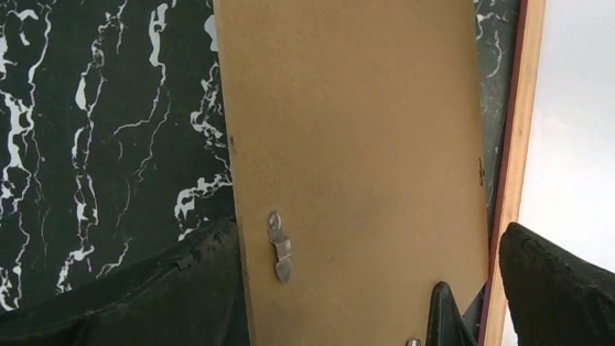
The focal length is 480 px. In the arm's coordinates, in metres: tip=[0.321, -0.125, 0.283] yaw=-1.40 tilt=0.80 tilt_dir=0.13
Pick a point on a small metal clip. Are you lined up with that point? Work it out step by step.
Small metal clip: pixel (280, 240)
Spot straight below the gripper: (366, 205)
Error right in the picture: about -0.029 m
Error up in the picture: about -0.004 m
Picture right, in the arm's axes = (cos(yaw), sin(yaw)) = (cos(-1.40), sin(-1.40)) = (0.170, -0.985)
Picture up, in the arm's axes = (-sin(yaw), cos(yaw)) = (0.985, 0.170)
Move = error right * picture right + error up * picture up = -0.029 * (0.170, -0.985) + (-0.004) * (0.985, 0.170) = (-0.009, 0.028) m
Target = tip + move = (0.321, -0.125) + (-0.009, 0.028) = (0.312, -0.097) m
Length of the move = sqrt((-0.009)^2 + 0.028^2) = 0.029 m
Lined up (within 0.02 m)? 0.029 >= 0.02, so no
